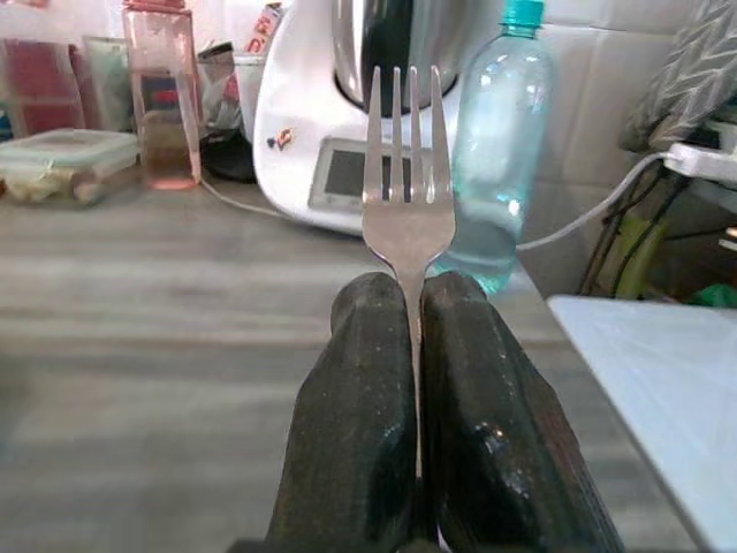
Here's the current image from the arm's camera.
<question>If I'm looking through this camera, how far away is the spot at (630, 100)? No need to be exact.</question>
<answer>72cm.</answer>
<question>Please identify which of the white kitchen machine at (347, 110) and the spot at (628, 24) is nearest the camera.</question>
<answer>The white kitchen machine at (347, 110).</answer>
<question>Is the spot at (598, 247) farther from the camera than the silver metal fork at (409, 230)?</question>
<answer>Yes.</answer>
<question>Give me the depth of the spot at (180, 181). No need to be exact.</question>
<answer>61cm.</answer>
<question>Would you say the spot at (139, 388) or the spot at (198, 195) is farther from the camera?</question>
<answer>The spot at (198, 195).</answer>
